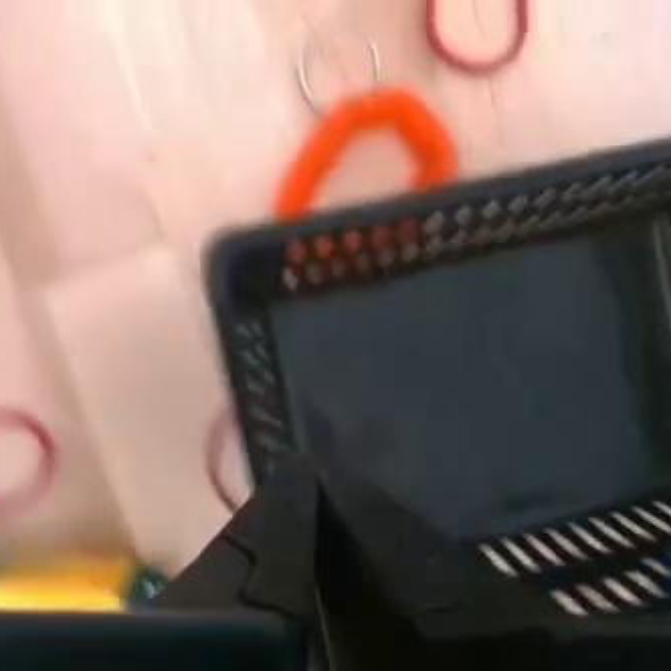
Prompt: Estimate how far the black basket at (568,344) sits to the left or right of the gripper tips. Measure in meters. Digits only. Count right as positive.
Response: 0.086

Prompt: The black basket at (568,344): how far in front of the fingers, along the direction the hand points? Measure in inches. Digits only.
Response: 3.8

